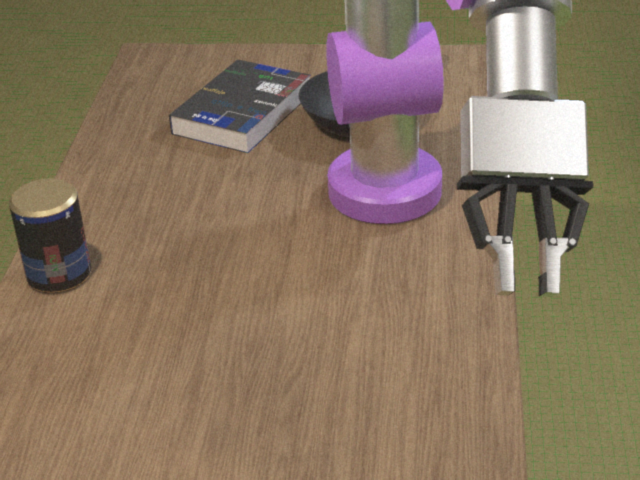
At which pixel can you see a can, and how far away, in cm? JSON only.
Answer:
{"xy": [50, 235], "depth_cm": 128.0}

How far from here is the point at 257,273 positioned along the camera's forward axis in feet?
4.406

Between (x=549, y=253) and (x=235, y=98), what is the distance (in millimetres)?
798

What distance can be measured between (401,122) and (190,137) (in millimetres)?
353

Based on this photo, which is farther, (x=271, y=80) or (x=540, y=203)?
(x=271, y=80)

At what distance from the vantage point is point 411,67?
1320mm

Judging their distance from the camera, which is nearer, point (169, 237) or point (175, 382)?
point (175, 382)

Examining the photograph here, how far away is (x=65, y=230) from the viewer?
1287 millimetres

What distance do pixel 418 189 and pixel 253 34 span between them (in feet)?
6.986

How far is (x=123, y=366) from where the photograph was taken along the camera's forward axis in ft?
4.010

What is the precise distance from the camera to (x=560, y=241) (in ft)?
2.973

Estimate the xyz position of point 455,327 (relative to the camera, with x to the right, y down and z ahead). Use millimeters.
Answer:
(143, 92, 1251)

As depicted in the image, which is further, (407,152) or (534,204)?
(407,152)

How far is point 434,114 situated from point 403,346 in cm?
48.8

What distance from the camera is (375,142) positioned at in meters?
1.378

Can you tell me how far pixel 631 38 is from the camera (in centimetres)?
332.2

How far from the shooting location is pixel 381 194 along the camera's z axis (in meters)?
1.401

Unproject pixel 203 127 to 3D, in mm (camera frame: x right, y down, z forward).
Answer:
(-155, -149, 1574)
